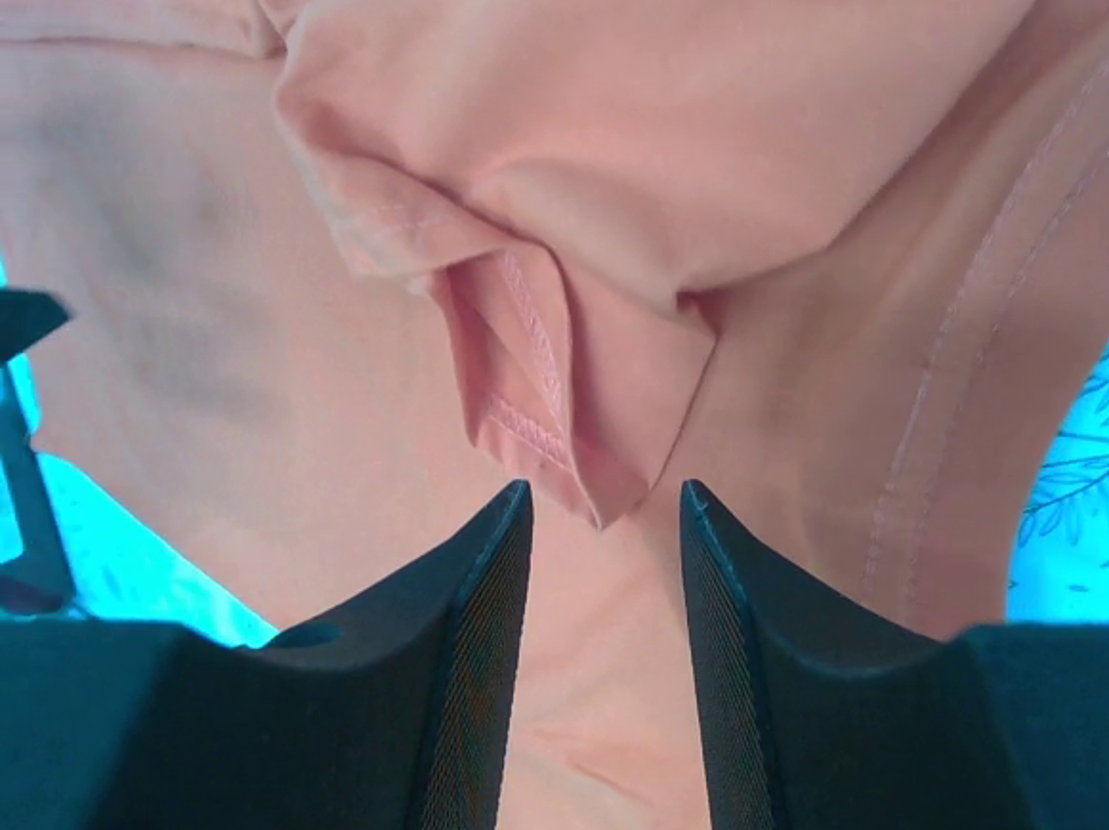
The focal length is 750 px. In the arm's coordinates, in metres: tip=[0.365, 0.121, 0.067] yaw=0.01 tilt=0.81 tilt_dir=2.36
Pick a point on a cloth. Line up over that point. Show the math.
Cloth: at (783, 228)
Spot straight below the gripper: (728, 423)
Offset right in the image ≈ 0.014 m
Offset up in the image ≈ 0.050 m
Image right, in the arm's axes = (cos(yaw), sin(yaw)) = (cos(0.01), sin(0.01)) = (1.000, 0.010)
Image up, in the arm's axes = (-sin(yaw), cos(yaw)) = (-0.010, 1.000)
Move = offset right * image right + offset up * image up = 0.014 * (1.000, 0.010) + 0.050 * (-0.010, 1.000) = (0.013, 0.050) m
Goal = tip + move = (0.365, 0.121) + (0.013, 0.050) = (0.378, 0.171) m
Distance to move = sqrt(0.013^2 + 0.050^2) = 0.052 m
Lined up to begin with (within 0.02 m)? 0.052 >= 0.02, so no
